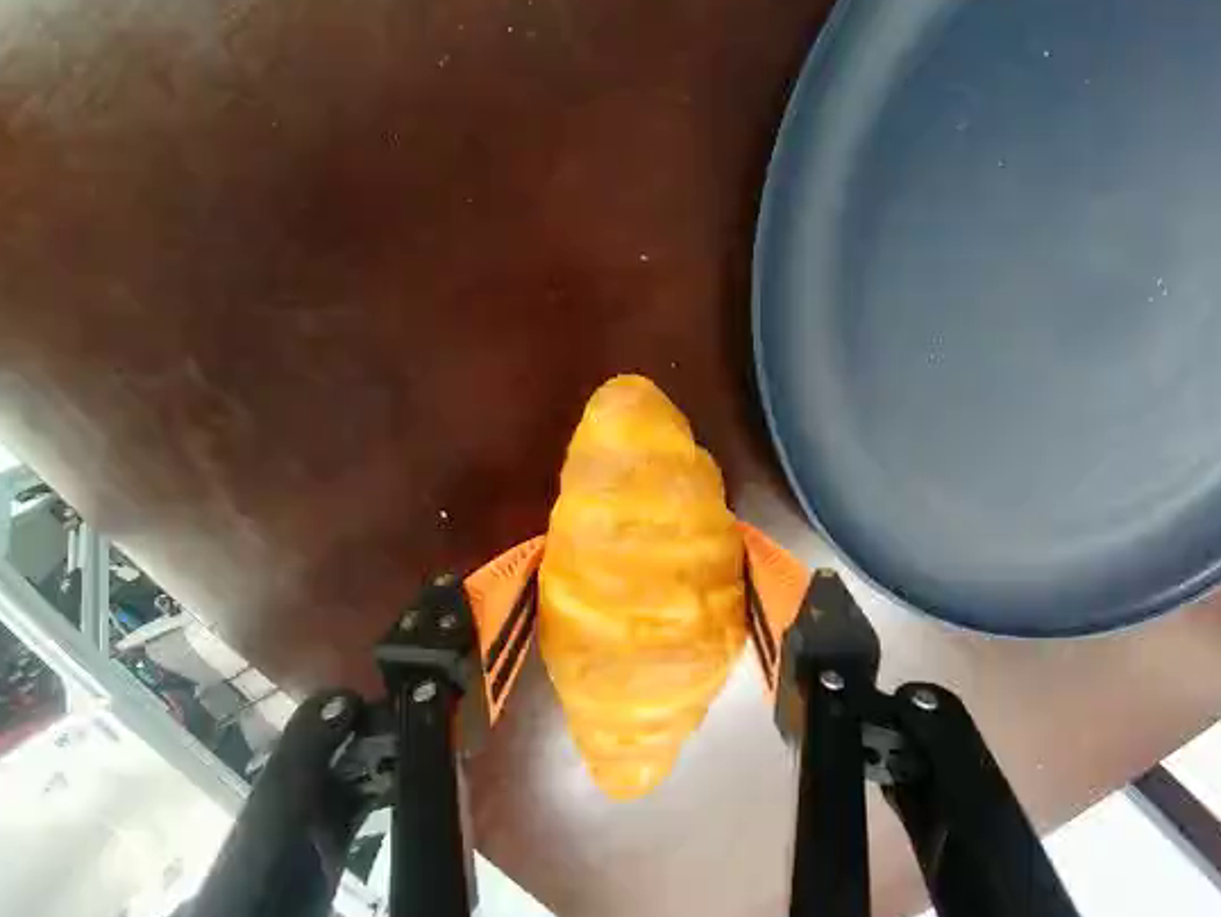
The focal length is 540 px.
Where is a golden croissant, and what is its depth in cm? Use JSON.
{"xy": [641, 632], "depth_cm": 14.8}
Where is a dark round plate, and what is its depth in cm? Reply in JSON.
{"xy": [1049, 325], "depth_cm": 18.5}
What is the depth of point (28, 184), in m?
0.140
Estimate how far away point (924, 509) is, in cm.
19.7
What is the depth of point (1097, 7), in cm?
15.7
